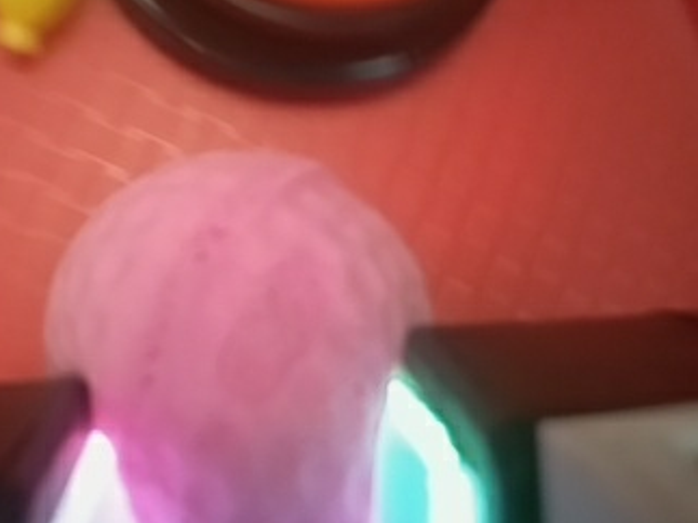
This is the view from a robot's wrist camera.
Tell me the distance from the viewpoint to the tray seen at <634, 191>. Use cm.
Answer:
roughly 15.6 centimeters
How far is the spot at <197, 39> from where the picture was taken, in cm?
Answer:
roughly 12.6 centimeters
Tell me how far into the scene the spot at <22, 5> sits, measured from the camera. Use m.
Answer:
roughly 0.119 meters
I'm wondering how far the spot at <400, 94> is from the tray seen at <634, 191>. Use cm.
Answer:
roughly 5.4 centimeters
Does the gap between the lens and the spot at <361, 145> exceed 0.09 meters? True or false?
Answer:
true
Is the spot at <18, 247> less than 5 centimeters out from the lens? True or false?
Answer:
false
